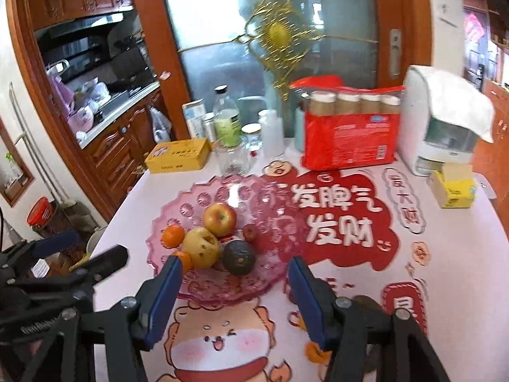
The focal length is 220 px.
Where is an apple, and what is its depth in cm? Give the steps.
Pixel: (219, 217)
Opposite edges: (206, 208), (233, 229)
Apparent size = √((233 − 206)² + (229 − 208)²) = 34 px
Actual size ≈ 6.3 cm
Distance = focal length × actual size / apparent size = 220 × 6.3 / 34 = 40.8 cm
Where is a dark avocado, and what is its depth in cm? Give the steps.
Pixel: (239, 257)
Opposite edges: (222, 258), (255, 258)
Apparent size = 255 − 222 = 33 px
Actual size ≈ 5.1 cm
Distance = focal length × actual size / apparent size = 220 × 5.1 / 33 = 34.0 cm
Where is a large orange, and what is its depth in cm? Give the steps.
Pixel: (172, 236)
Opposite edges: (165, 228), (180, 243)
Apparent size = √((180 − 165)² + (243 − 228)²) = 21 px
Actual size ≈ 3.8 cm
Distance = focal length × actual size / apparent size = 220 × 3.8 / 21 = 39.8 cm
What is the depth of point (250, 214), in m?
0.439
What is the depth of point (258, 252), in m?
0.390
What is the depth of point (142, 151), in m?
1.621
